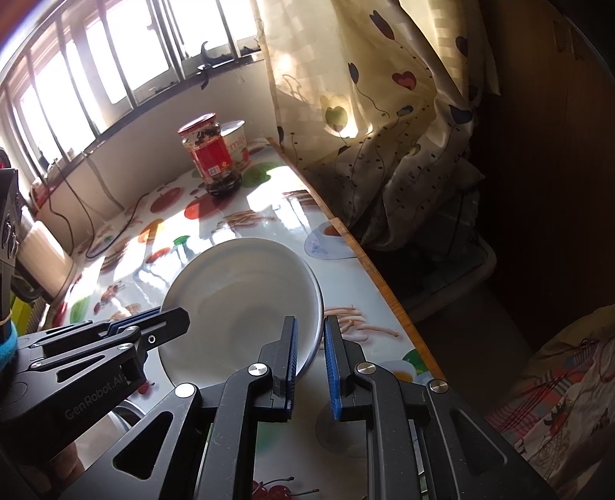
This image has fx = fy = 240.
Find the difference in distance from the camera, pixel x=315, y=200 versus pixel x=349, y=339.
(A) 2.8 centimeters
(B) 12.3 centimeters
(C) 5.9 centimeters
B
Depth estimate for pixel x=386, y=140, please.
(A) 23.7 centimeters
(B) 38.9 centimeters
B
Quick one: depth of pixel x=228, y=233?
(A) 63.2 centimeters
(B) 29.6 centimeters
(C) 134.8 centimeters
B
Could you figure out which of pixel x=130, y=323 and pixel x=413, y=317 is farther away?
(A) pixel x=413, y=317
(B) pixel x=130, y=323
A
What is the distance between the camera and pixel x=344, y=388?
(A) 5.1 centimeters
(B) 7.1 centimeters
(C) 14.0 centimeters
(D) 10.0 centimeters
B
